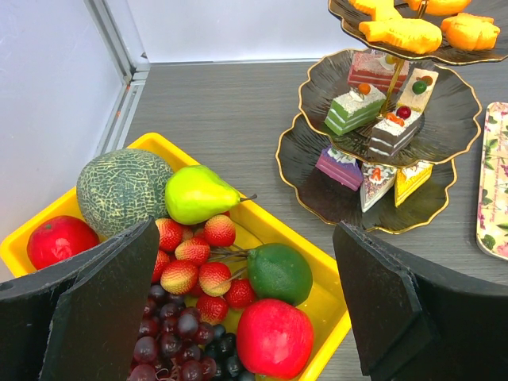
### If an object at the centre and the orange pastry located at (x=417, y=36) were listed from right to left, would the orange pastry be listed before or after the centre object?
before

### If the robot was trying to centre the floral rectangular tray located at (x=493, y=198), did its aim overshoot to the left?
yes

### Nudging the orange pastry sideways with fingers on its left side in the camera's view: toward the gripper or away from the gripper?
away from the gripper

